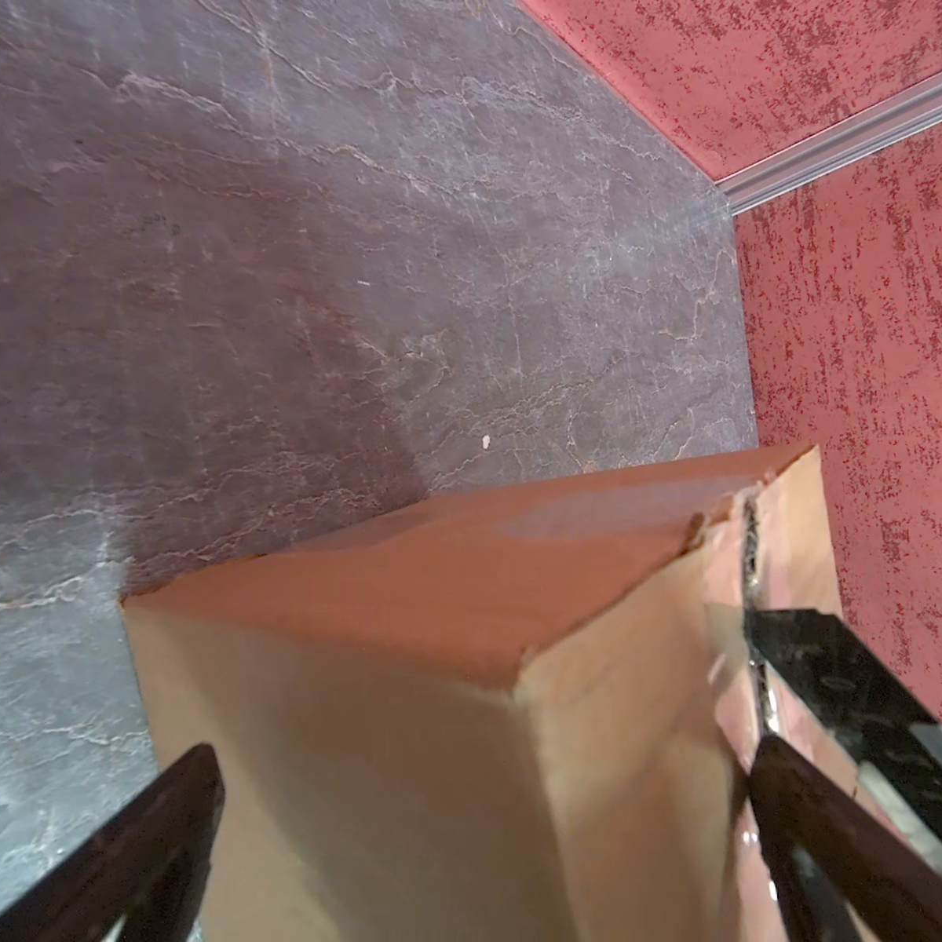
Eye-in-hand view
[INFO] the knife at [837, 692] depth from viewpoint: 10 centimetres
[INFO] the knife at [837, 692] lateral displacement: right: 7 centimetres
